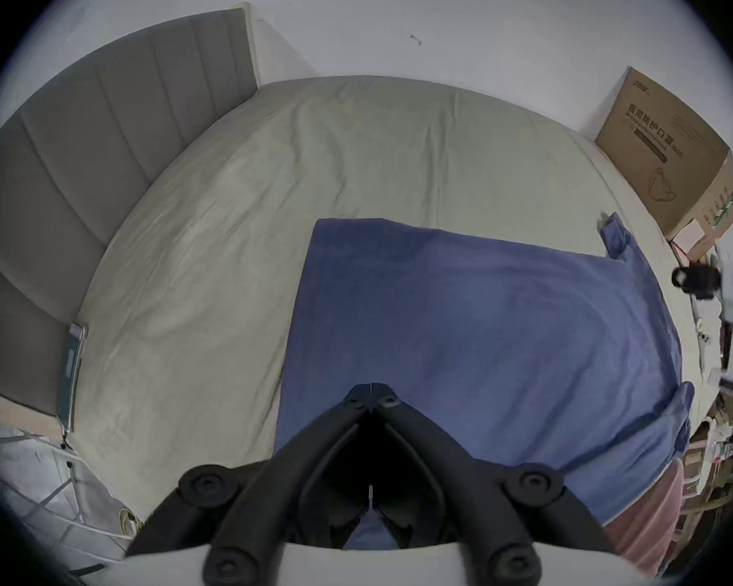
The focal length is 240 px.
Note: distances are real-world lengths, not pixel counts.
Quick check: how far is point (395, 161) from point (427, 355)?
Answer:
roughly 28cm
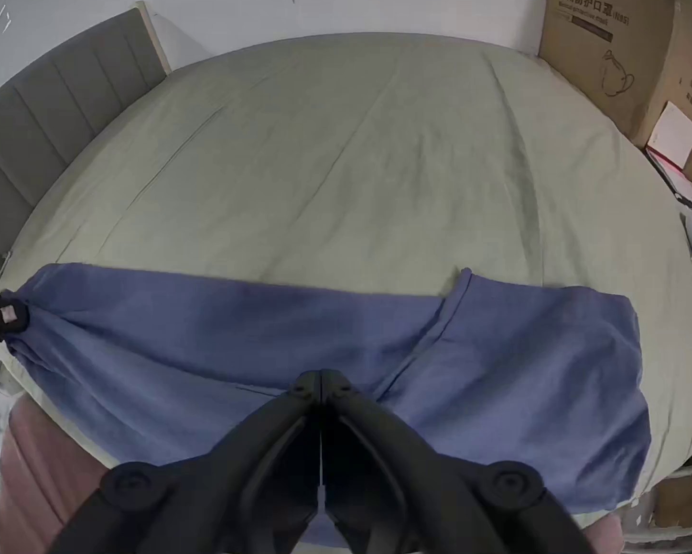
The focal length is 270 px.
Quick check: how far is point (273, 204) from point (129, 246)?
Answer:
roughly 18cm
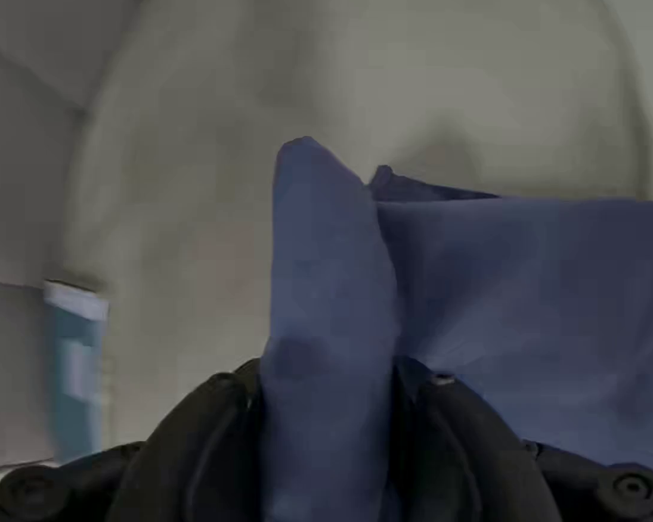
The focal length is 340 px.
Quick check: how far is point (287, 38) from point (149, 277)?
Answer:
roughly 19cm
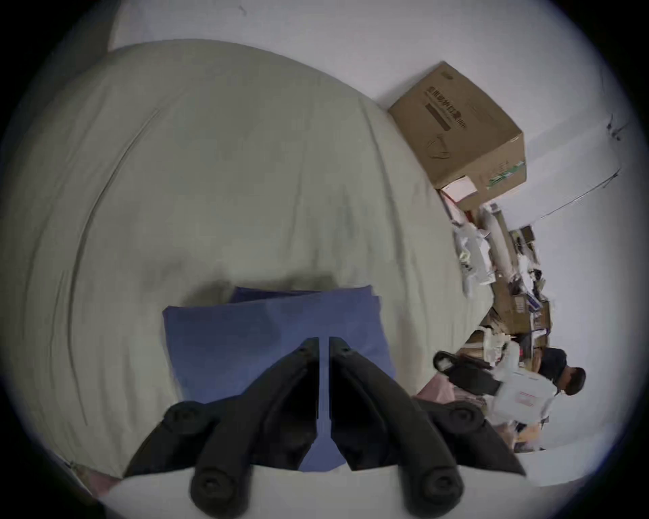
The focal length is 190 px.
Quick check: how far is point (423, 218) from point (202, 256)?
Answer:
roughly 52cm
